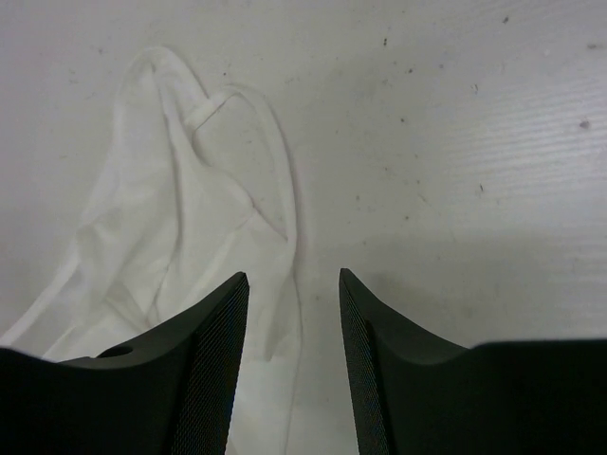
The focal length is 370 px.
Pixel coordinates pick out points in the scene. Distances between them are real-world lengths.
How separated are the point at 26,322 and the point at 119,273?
165mm

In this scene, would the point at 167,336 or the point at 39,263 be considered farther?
the point at 39,263

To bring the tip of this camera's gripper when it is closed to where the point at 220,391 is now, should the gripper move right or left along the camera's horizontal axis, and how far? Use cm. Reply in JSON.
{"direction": "left", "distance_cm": 1.9}

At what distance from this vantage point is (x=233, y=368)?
125mm

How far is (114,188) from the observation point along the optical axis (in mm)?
290

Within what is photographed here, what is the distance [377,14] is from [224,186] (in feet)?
0.421

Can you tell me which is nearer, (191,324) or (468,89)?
(191,324)

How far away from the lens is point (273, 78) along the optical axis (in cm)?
21.4

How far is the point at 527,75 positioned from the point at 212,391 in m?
0.168

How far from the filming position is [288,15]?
0.208m

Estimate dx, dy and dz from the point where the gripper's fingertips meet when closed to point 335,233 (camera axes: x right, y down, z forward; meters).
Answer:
(0.021, -0.018, 0.050)

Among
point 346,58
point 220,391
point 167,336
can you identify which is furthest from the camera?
point 346,58

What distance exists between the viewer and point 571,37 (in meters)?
0.146

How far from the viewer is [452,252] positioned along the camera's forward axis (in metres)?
0.170

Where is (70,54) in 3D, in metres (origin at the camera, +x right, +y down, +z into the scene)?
(-0.199, -0.150, 0.313)

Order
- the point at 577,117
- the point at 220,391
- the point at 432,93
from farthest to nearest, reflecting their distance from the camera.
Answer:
1. the point at 432,93
2. the point at 577,117
3. the point at 220,391

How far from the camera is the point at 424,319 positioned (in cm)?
17.8

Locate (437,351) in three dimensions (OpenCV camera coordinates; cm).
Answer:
(2.5, 2.3, 7.1)

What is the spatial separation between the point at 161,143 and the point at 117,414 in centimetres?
23.7

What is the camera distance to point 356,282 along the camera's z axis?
0.421ft

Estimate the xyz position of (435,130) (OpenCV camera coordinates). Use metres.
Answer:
(0.060, -0.047, 0.172)

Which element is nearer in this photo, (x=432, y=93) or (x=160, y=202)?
(x=432, y=93)

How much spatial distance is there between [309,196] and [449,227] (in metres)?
0.074

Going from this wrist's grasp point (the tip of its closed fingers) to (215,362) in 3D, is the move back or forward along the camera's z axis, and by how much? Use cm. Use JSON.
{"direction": "back", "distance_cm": 4.8}

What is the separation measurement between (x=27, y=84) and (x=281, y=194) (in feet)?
1.011

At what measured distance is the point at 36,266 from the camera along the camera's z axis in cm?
35.3

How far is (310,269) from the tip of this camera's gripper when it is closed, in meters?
0.058
